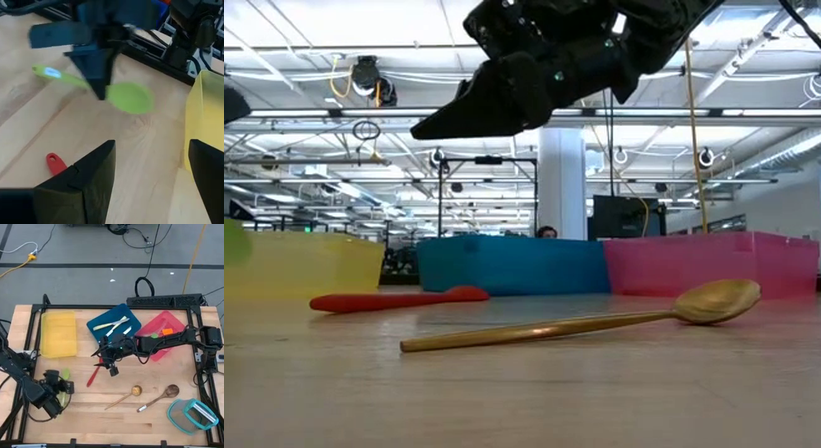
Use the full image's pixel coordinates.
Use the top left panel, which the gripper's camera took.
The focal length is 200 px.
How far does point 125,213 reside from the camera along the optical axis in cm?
22.5

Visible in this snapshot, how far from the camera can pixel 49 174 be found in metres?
0.24

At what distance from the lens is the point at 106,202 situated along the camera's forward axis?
0.285 ft

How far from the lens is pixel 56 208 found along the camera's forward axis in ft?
0.14

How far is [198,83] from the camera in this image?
1.077 feet

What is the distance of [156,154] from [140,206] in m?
0.08

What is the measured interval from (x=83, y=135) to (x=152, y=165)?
10.3cm

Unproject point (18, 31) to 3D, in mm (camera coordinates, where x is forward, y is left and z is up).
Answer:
(409, 179, 155)

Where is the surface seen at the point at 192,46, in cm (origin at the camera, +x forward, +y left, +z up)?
(37.9, -15.7, 12.8)

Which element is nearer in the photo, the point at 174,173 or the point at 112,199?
the point at 112,199

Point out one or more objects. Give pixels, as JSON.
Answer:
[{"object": "green spoon", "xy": [131, 98]}]

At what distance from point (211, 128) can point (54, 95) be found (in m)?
0.27

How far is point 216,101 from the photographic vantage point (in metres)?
0.38

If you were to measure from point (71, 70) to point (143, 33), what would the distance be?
254mm

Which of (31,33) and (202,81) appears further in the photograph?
(202,81)

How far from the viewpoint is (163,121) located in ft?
1.09

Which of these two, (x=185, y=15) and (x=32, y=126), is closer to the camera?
(x=32, y=126)

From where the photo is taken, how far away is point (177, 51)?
395 millimetres
